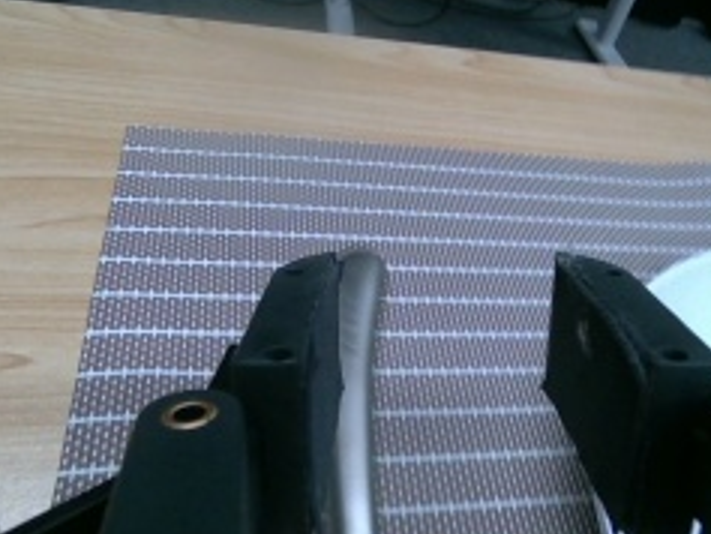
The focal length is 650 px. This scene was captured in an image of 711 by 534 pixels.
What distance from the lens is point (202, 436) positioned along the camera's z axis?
0.215 feet

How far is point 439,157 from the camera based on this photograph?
0.24 meters

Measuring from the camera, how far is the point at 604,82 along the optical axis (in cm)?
30.8

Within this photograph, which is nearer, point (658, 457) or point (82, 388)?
point (658, 457)

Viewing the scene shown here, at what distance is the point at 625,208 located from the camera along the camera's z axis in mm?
241

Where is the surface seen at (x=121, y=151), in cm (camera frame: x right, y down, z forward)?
(-7.6, -3.8, 21.6)

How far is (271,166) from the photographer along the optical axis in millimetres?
224

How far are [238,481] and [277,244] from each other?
0.14m

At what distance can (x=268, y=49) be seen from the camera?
0.28m

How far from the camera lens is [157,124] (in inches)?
9.02

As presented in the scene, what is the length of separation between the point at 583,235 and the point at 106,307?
0.16 meters

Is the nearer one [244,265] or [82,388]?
[82,388]

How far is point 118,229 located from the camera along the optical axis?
19.3 cm

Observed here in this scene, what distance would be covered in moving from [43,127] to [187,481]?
7.57 inches

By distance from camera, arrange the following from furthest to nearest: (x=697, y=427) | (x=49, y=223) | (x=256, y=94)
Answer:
(x=256, y=94)
(x=49, y=223)
(x=697, y=427)

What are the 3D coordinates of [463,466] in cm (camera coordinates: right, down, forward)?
(2.7, 4.9, 15.9)

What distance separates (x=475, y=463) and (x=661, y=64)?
6.322 ft
